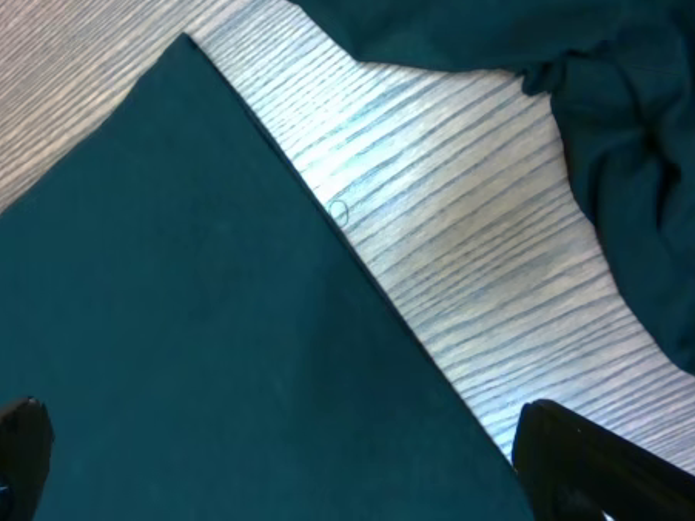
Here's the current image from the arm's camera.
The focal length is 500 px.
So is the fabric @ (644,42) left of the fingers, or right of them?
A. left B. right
B.
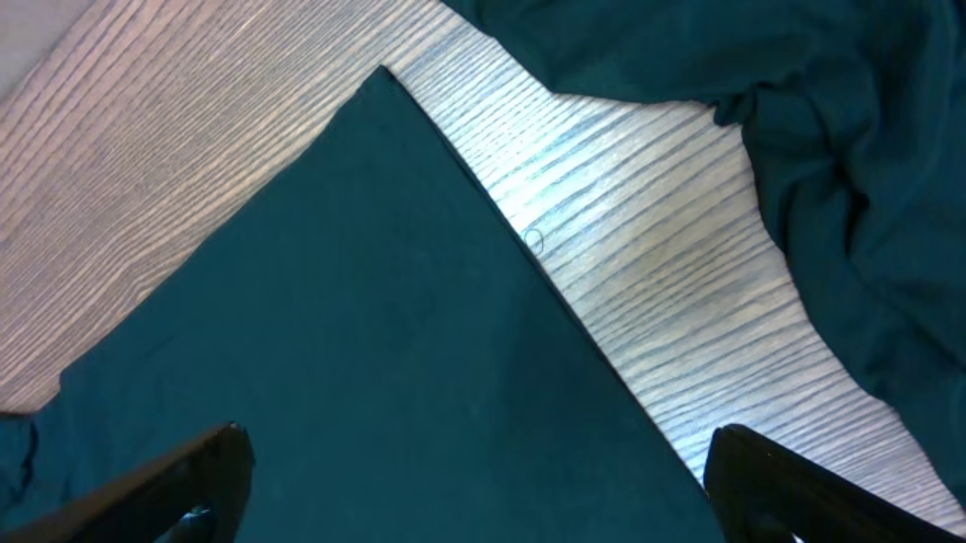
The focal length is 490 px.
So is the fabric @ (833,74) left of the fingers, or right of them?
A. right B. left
A.
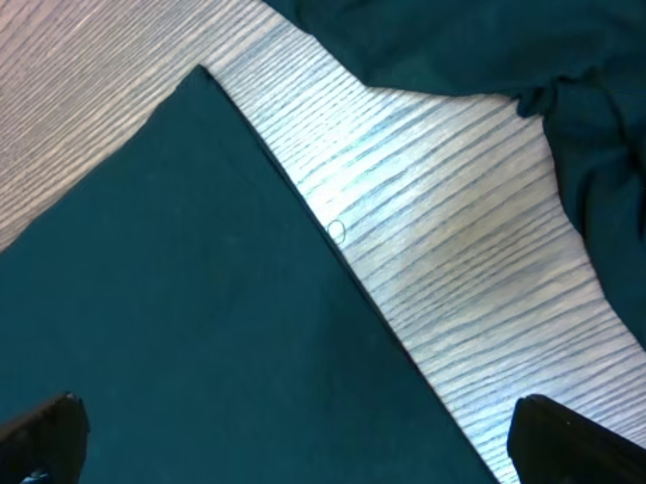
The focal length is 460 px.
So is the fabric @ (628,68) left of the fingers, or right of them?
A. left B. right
B.
